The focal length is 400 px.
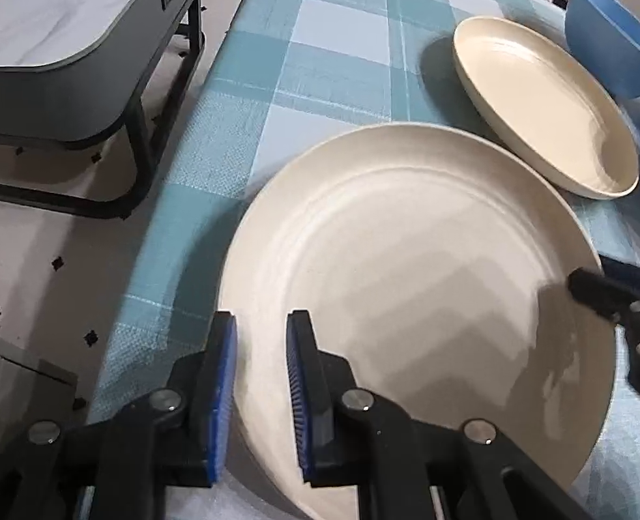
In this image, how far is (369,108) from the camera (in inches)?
9.38

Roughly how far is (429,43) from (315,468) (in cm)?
32.4

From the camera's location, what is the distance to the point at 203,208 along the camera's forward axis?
18.4 cm

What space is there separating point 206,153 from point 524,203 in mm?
175

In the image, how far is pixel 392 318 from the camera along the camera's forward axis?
0.175 metres

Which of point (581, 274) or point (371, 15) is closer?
point (581, 274)

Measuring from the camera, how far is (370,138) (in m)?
0.186

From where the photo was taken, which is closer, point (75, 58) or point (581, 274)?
point (581, 274)

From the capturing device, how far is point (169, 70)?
0.783 metres

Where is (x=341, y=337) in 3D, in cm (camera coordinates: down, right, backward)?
(3.2, 1.0, -16.6)

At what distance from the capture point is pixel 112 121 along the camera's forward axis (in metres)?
0.452

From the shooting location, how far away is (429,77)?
0.268 metres

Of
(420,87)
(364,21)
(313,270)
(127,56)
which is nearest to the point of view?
(313,270)

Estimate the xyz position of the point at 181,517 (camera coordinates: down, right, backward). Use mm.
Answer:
(103, -49, -127)

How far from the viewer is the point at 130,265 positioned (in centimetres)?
59.4

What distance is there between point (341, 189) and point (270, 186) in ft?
0.128

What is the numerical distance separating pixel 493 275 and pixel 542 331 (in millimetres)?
42

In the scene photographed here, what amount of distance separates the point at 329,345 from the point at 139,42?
0.507 meters

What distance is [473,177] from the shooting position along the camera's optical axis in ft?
0.667

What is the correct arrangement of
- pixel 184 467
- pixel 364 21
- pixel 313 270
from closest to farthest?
pixel 184 467, pixel 313 270, pixel 364 21

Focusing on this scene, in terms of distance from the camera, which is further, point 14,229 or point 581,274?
point 14,229

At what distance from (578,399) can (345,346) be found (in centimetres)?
12.6

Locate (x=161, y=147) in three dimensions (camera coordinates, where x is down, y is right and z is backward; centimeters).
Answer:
(-21.0, -29.5, -68.9)
